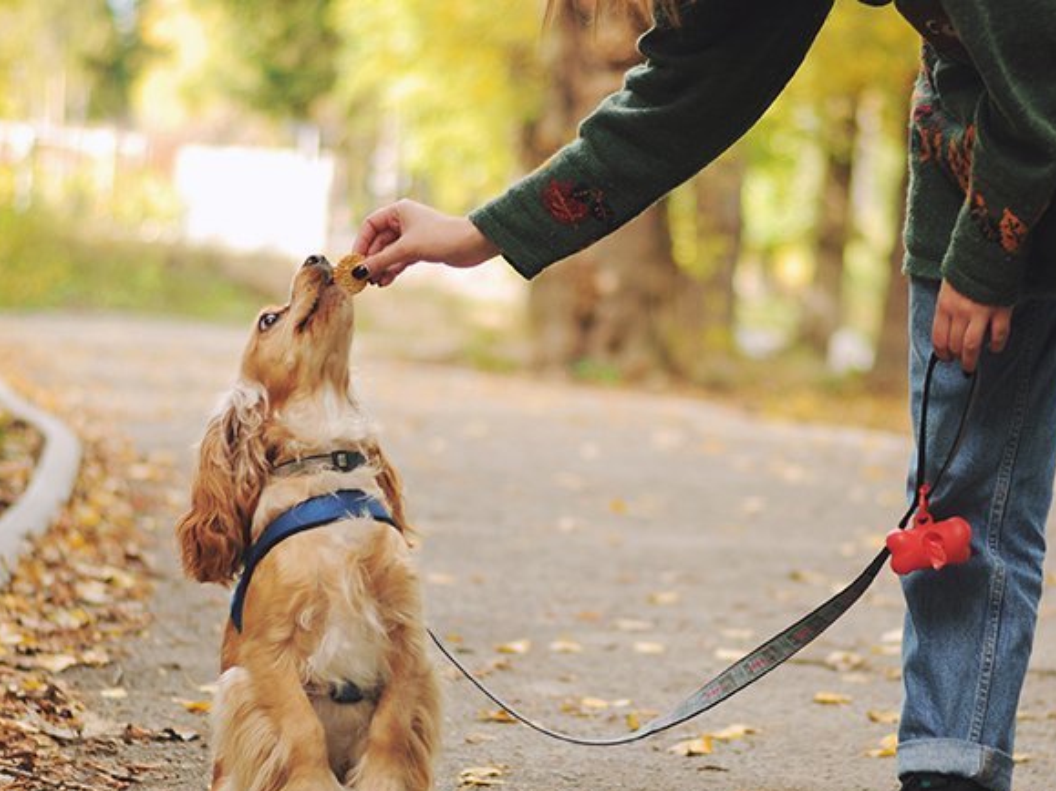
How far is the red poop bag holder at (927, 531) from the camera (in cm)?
353.5
